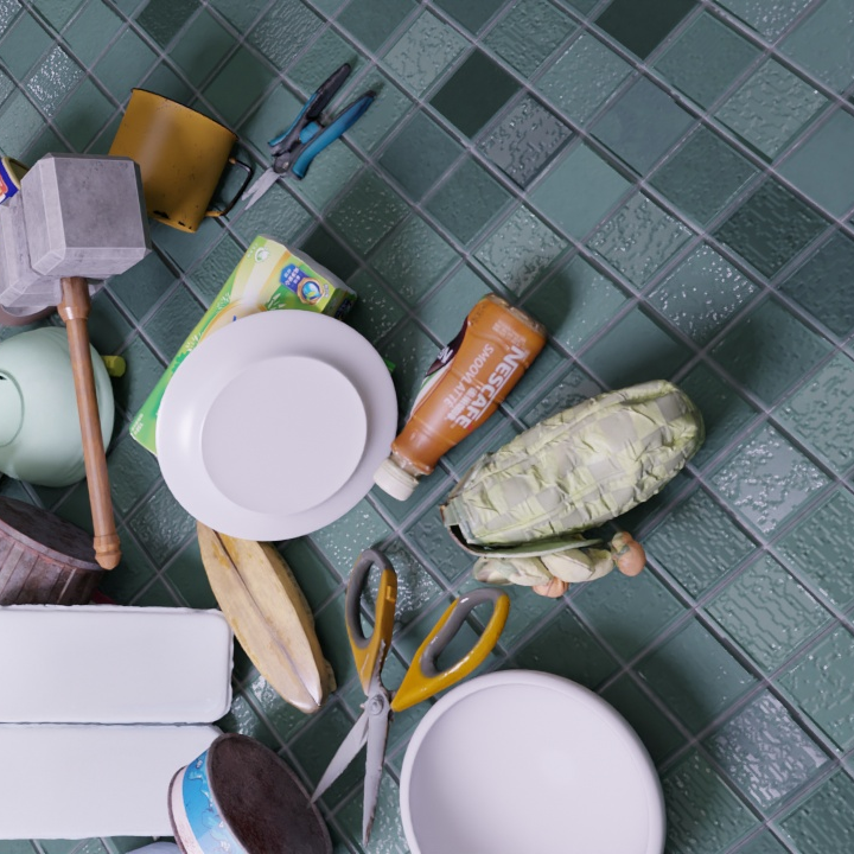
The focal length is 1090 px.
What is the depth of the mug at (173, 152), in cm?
95.4
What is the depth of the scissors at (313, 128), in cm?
93.3
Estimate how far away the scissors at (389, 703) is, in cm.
79.1
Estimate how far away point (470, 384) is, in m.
0.79
